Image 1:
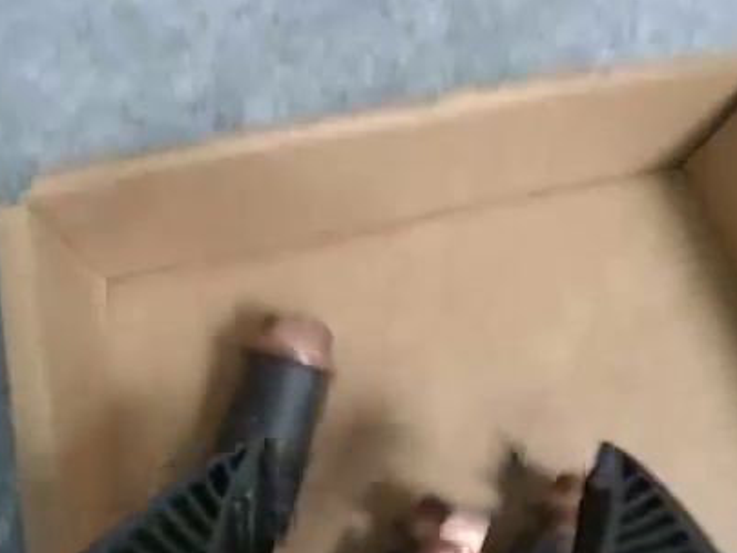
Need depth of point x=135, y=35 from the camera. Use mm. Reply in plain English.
209 mm or so.
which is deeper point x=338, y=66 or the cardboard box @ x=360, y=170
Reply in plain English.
I'd go with point x=338, y=66.
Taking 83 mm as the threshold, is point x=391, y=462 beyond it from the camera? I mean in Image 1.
yes
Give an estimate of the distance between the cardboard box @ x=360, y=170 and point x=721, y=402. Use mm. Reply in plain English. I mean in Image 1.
Best guess: 90 mm.
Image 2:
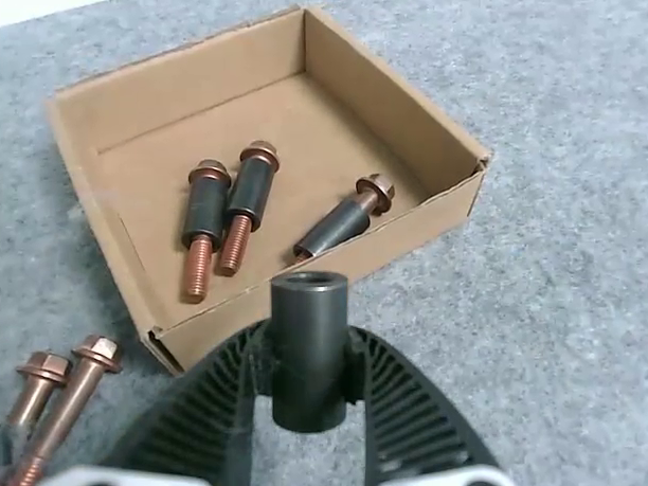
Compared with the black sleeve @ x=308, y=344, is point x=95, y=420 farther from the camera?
yes
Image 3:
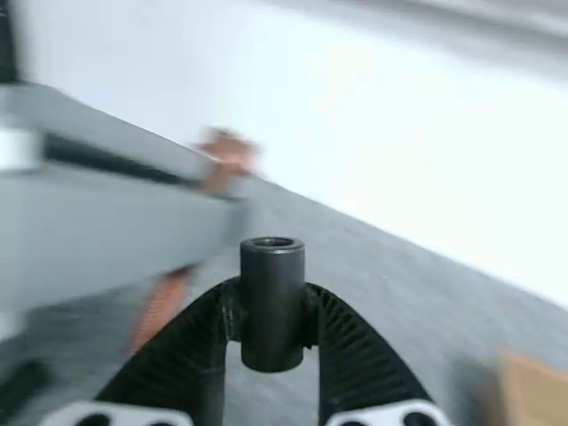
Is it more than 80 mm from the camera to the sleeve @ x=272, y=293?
yes
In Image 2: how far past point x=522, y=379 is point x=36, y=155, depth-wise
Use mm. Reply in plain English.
Something like 91 mm.
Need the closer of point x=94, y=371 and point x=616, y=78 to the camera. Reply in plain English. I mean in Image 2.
That's point x=94, y=371.
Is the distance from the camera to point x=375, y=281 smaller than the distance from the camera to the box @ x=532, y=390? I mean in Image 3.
no
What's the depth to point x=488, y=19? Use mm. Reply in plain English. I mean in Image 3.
Close to 373 mm.
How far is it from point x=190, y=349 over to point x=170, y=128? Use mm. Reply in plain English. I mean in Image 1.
About 58 mm apart.
